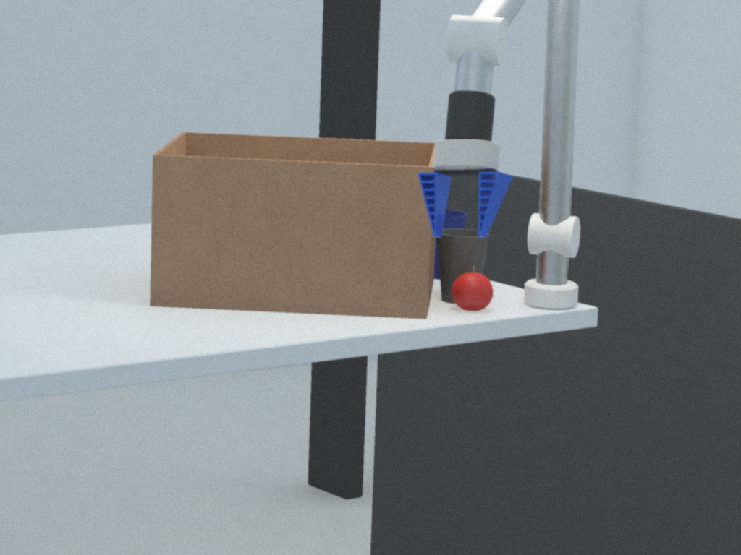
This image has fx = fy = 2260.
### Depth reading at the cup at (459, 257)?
11.0 feet

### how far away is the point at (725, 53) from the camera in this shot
23.5 feet

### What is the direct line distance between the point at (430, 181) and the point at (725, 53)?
14.6 feet

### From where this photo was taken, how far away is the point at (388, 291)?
10.6 feet

